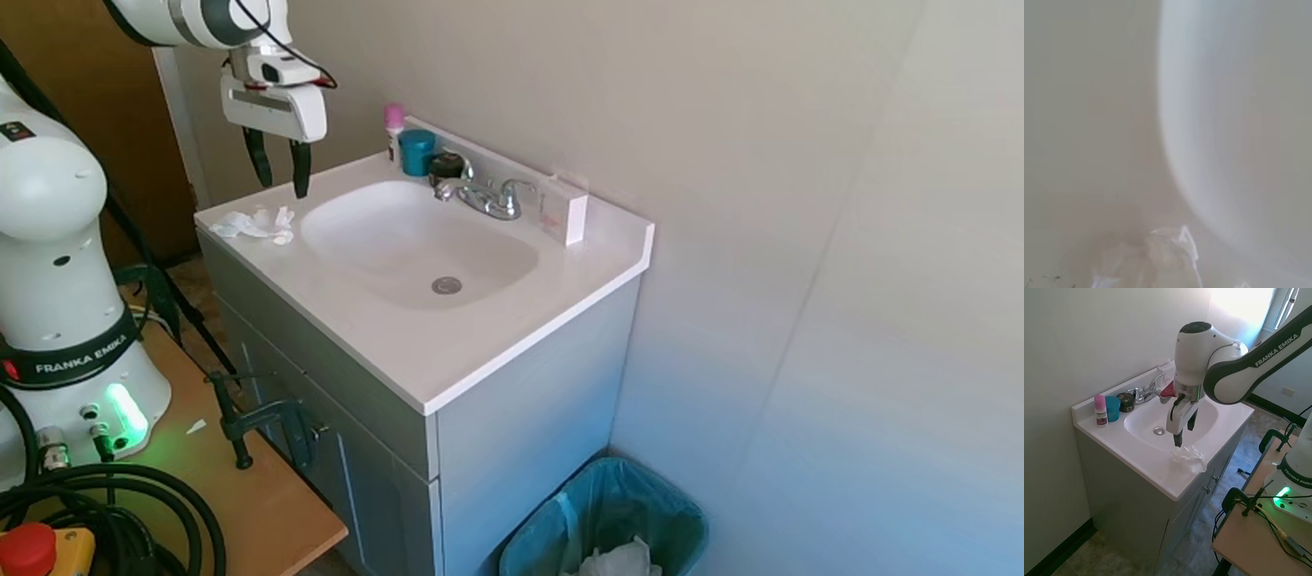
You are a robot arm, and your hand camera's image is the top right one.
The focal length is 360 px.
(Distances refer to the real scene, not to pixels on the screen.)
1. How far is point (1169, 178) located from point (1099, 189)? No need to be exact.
The distance of point (1169, 178) from point (1099, 189) is about 5 cm.
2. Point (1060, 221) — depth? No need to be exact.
The estimated depth of point (1060, 221) from the camera is 22 cm.
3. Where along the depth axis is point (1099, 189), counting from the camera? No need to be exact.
Looking through the camera, point (1099, 189) is about 23 cm away.
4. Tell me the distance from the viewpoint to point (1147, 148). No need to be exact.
The picture puts point (1147, 148) at a depth of 25 cm.
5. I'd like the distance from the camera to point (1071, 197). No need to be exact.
Along the camera's viewing axis, point (1071, 197) is 23 cm out.
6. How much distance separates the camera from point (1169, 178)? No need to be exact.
In camera coordinates, point (1169, 178) has a depth of 25 cm.
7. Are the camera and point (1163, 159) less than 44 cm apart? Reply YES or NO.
YES
